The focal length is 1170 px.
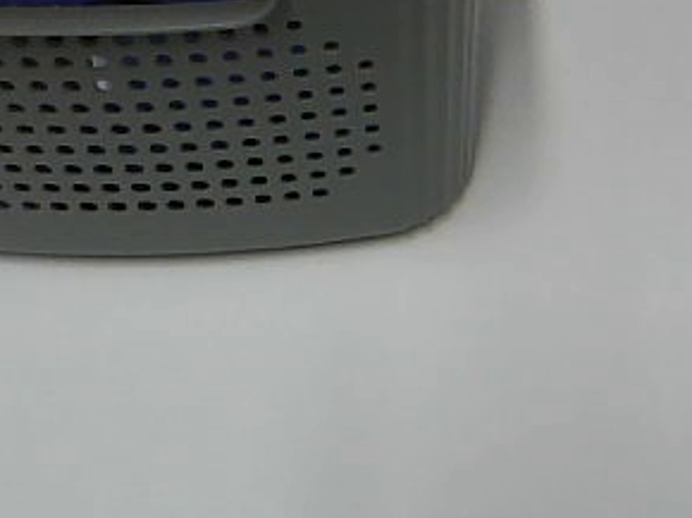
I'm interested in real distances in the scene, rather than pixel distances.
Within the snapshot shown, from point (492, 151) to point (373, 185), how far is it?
79mm

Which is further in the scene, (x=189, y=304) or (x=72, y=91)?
(x=189, y=304)

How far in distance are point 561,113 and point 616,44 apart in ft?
0.17

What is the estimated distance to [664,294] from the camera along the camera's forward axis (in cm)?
42.7

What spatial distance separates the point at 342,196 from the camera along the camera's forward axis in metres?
0.42

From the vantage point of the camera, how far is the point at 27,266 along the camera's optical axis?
46.3 centimetres

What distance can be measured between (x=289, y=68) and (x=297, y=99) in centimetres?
1.5

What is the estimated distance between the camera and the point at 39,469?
1.339 ft

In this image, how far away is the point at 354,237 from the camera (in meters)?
0.45

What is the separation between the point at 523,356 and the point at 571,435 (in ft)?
0.12

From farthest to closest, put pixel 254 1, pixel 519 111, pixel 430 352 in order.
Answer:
pixel 519 111
pixel 430 352
pixel 254 1

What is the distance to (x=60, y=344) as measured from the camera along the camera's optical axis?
0.44m

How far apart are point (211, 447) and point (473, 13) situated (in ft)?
0.56

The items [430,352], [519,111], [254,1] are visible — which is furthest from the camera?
[519,111]

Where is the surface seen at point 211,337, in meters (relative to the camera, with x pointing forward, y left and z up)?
(0.434, 0.048, -0.028)

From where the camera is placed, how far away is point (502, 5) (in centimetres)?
53.6

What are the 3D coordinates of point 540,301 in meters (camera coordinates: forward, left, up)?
(0.430, -0.072, -0.016)

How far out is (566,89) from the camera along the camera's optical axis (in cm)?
49.8

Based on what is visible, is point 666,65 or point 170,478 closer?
point 170,478

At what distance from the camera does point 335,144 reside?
1.315ft

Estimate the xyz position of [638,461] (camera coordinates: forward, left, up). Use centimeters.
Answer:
(38.7, -9.7, -6.7)

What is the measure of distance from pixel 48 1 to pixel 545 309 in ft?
0.66

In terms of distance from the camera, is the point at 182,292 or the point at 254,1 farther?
the point at 182,292
